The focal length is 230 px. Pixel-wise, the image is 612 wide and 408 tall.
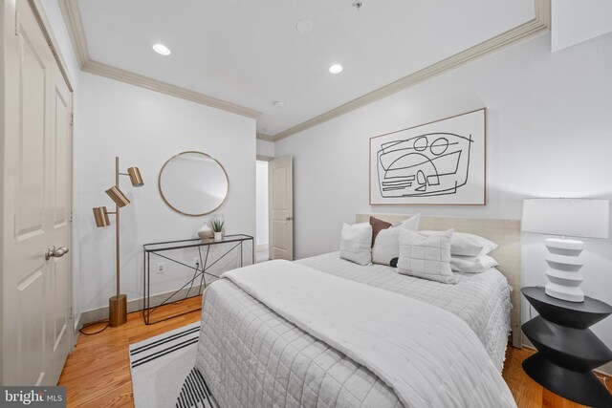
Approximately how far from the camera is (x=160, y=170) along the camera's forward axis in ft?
9.24

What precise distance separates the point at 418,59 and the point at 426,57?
0.08m

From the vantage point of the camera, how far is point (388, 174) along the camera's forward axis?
284 centimetres

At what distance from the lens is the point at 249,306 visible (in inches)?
52.6

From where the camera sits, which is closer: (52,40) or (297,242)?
(52,40)

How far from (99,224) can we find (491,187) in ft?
11.9

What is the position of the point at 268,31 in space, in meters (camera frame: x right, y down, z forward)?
(-0.31, -1.44, 1.95)

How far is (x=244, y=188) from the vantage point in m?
3.54

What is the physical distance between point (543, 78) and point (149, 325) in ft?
13.5

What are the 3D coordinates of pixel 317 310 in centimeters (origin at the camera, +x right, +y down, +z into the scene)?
(6, 54, 120)

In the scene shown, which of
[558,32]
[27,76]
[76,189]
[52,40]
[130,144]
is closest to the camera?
[27,76]

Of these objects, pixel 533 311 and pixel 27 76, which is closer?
pixel 27 76

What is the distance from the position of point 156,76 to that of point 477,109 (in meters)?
3.36

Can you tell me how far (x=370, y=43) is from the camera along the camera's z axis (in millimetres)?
2086

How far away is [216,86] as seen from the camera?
2.84 m

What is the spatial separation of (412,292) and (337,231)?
199 cm

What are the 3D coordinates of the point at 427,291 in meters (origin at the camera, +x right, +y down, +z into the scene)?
(0.81, 0.58, 1.56)

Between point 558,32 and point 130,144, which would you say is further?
point 130,144

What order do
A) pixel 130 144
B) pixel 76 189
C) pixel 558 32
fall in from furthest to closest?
pixel 130 144 > pixel 76 189 > pixel 558 32

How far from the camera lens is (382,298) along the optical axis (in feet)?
4.36

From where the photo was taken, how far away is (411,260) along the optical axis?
74.0 inches

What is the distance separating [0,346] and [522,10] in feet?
11.2

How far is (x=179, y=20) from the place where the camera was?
6.05 feet
